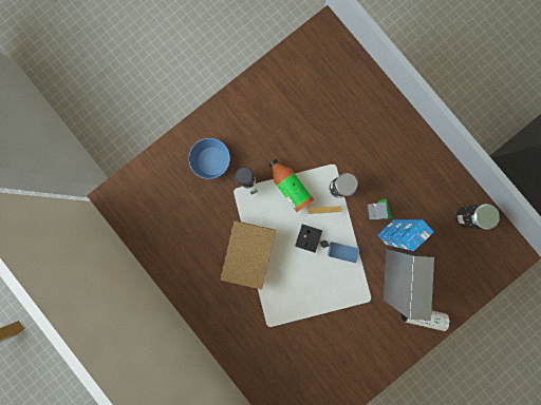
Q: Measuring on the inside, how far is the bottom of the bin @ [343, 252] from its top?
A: 19 mm
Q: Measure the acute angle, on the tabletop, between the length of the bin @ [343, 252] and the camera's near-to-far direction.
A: 72 deg
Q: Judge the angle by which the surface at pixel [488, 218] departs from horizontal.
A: 0 deg
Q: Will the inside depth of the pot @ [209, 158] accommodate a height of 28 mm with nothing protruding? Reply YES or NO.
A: YES
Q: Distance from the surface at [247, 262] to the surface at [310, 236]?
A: 215 mm
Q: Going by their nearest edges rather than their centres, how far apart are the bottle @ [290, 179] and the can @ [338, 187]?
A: 61 mm
